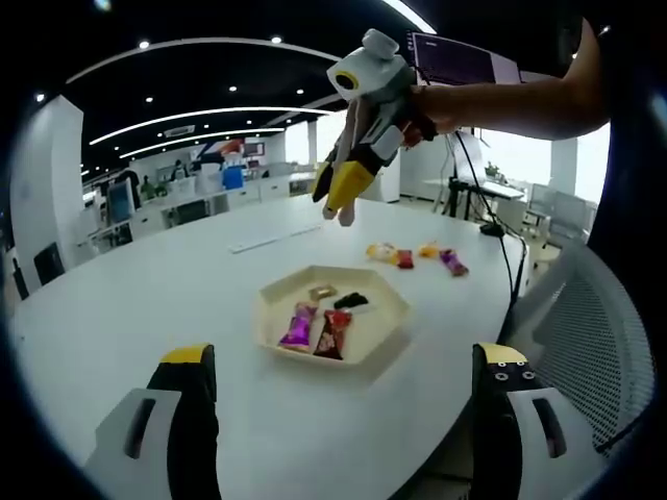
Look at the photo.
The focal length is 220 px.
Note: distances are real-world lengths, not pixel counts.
What's the as-the-crow-flies distance from pixel x=157, y=235 to pixel x=236, y=189?
Answer:
It's about 165 cm.
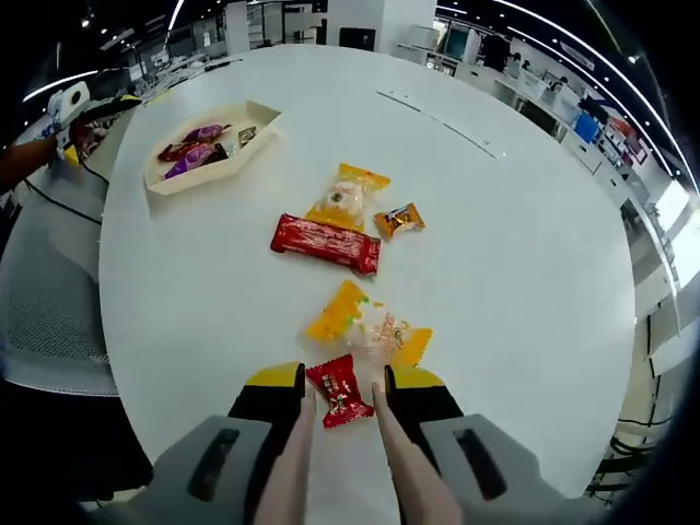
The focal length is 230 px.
What's the as-the-crow-flies distance from pixel x=473, y=136 to pixel x=455, y=361?
Answer:
It's about 38 cm.
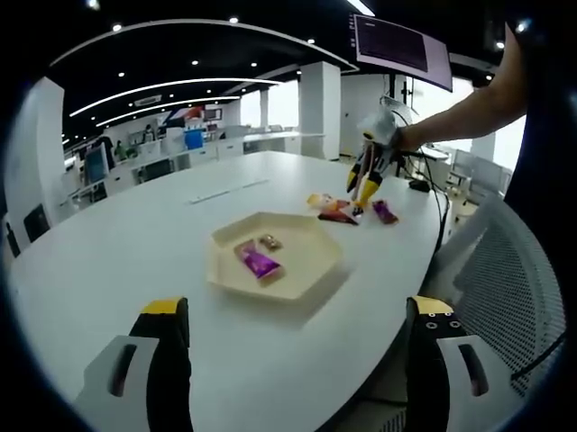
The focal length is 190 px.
What's the as-the-crow-flies distance from pixel x=395, y=153 to pixel x=344, y=126?
Answer:
It's about 510 cm.
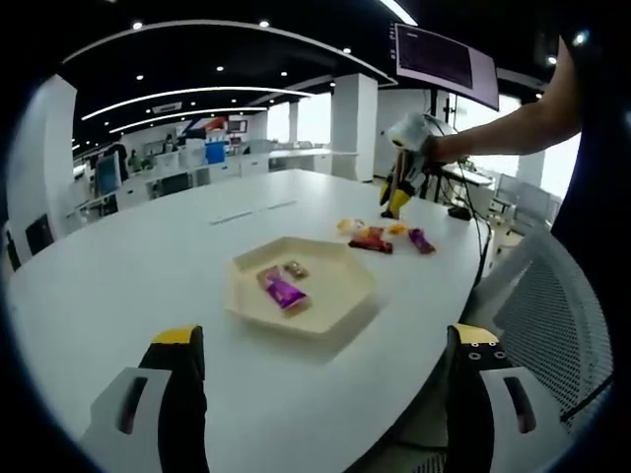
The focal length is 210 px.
What's the as-the-crow-flies distance from pixel x=249, y=232 to pixel x=500, y=195?
Answer:
It's about 463 cm.
